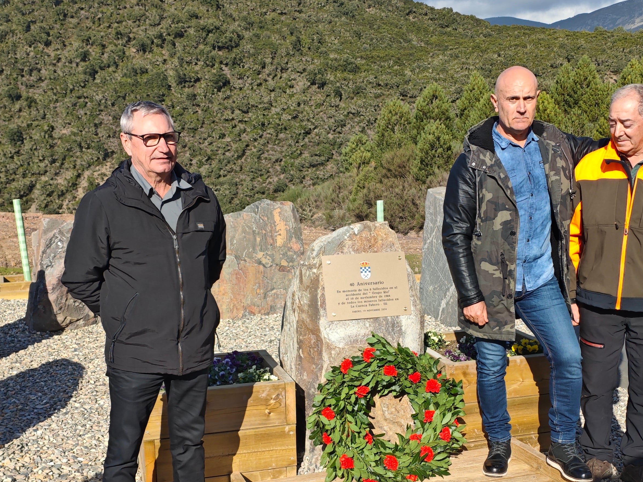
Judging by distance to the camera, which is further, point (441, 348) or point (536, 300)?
point (441, 348)

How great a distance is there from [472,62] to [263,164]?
43.9 ft

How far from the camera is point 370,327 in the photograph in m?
4.08

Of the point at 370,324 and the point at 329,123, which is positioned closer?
the point at 370,324

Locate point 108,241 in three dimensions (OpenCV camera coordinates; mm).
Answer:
(-856, 10, 2842)

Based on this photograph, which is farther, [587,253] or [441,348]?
[441,348]

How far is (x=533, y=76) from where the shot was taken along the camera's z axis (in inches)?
115

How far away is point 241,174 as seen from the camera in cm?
3393

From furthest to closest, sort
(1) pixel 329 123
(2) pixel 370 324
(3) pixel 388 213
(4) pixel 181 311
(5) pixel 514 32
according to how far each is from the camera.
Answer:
(5) pixel 514 32, (1) pixel 329 123, (3) pixel 388 213, (2) pixel 370 324, (4) pixel 181 311

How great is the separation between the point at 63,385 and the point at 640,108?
5.41 m

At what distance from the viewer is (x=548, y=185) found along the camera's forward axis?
3190mm

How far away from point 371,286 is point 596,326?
1354 mm

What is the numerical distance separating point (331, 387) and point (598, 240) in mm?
1631

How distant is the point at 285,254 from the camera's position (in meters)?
9.31

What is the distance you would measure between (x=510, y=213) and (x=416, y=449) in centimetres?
135

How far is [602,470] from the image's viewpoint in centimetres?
323

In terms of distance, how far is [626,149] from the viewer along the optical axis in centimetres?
311

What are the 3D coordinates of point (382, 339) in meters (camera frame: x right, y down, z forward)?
(0.37, 0.59, 3.97)

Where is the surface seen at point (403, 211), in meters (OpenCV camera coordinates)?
(2.47, -0.87, 20.23)

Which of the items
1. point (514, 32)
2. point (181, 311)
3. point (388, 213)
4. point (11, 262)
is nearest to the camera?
point (181, 311)

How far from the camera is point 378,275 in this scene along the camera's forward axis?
4085mm

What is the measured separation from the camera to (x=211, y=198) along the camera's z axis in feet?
10.1

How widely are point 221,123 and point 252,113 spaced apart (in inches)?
74.4
